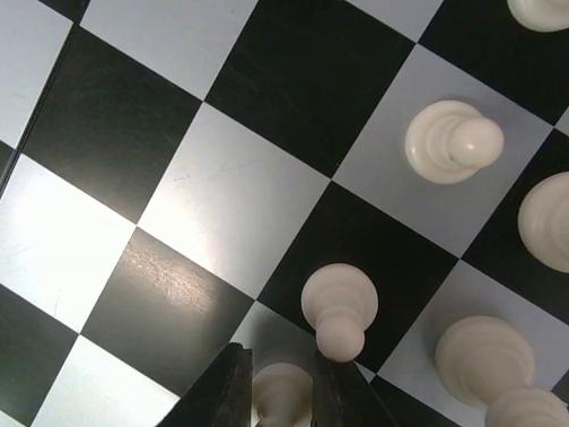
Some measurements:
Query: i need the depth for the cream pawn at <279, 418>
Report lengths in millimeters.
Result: 87 mm.
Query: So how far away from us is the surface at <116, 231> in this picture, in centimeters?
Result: 10.0 cm.
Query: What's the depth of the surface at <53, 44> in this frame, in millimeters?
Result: 95 mm.
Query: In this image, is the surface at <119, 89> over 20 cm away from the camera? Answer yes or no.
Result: No.
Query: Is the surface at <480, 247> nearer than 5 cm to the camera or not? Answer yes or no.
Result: No.
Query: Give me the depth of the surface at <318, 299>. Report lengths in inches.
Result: 3.5 in.
